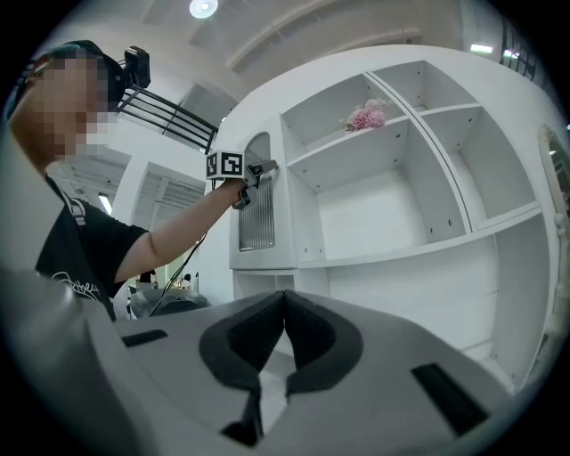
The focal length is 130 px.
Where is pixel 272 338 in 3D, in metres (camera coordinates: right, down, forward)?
(-0.009, 0.087, 0.086)

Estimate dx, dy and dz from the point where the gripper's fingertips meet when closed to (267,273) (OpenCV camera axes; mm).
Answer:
(-46, 93, 292)

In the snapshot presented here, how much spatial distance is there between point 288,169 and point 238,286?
454 mm

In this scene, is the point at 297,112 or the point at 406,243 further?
the point at 297,112

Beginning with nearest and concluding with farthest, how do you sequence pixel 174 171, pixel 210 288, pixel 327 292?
pixel 327 292
pixel 210 288
pixel 174 171

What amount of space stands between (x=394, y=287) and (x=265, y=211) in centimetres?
50.4

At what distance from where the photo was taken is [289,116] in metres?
0.509

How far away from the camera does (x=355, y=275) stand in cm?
44.3

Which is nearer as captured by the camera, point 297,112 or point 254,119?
point 297,112

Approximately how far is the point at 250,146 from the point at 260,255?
50.1cm

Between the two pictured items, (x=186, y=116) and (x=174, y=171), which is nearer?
(x=174, y=171)

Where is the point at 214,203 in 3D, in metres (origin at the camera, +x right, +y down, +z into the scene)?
(-0.168, -0.054, 0.296)

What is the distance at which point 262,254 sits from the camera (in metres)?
0.402

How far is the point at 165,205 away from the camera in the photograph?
2.303 m

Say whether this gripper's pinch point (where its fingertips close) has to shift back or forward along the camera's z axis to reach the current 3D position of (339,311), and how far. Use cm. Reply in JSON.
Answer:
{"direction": "back", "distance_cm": 3.6}

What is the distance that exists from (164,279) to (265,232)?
7.143m

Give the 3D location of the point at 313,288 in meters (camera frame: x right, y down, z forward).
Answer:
(0.083, 0.185, 0.377)

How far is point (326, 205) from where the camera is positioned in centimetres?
55.8

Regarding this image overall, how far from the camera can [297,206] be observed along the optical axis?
410mm

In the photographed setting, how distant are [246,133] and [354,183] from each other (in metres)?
1.264

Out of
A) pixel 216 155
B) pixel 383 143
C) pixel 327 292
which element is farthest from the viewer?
pixel 327 292

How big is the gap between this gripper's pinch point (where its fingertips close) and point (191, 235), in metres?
0.256

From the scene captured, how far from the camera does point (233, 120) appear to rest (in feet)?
5.248

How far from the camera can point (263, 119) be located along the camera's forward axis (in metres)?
1.075

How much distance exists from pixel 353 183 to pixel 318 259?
1.111 feet

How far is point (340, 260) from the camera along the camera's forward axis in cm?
28.5

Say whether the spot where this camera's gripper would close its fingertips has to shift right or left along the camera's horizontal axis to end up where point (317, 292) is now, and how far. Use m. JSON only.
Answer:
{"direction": "right", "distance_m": 0.110}
